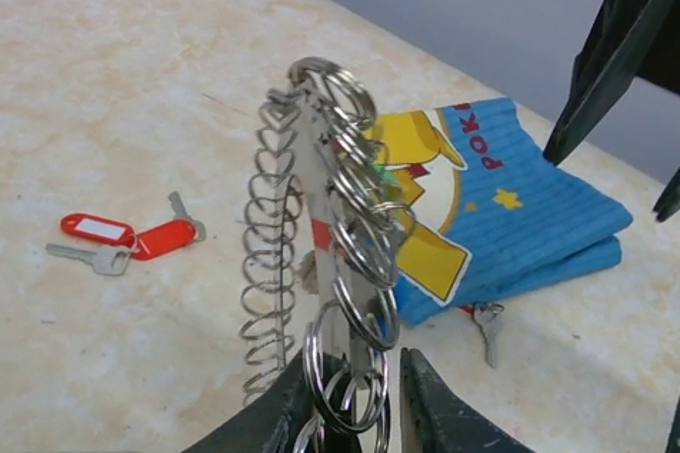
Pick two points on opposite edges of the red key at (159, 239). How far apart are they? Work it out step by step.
True span ≈ 4.3 cm
Endpoints: (134, 250), (194, 226)
Apparent span = √((194 - 134)² + (250 - 226)²) = 65 px
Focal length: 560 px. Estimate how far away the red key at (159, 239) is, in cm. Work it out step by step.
Distance = focal length × true span / apparent span = 560 × 4.3 / 65 = 37.0 cm
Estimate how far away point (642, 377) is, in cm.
41.5
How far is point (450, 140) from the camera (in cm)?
49.9
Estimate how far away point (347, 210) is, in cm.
12.6
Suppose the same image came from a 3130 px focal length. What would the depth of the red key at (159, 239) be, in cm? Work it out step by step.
Distance = focal length × true span / apparent span = 3130 × 4.3 / 65 = 207.1 cm
